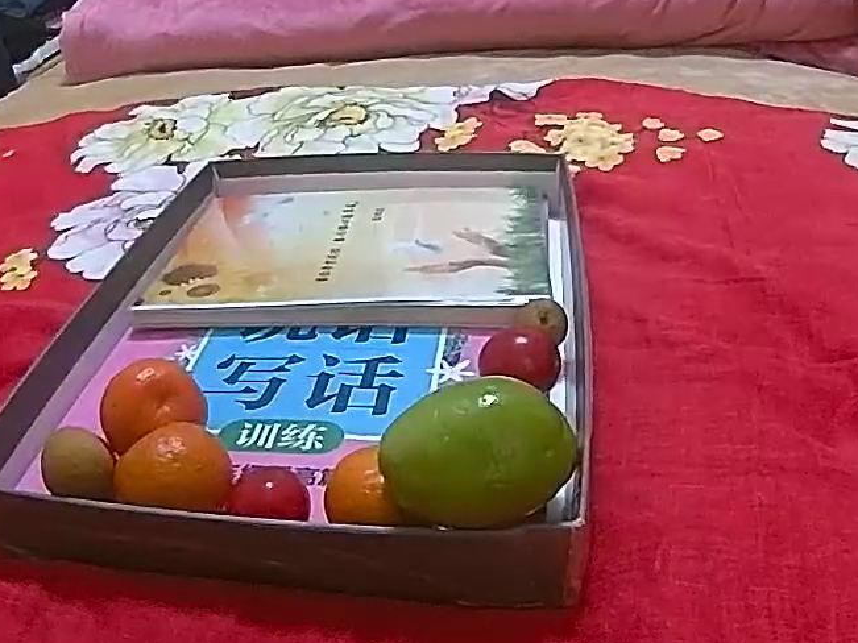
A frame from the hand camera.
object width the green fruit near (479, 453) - 5.4 cm.
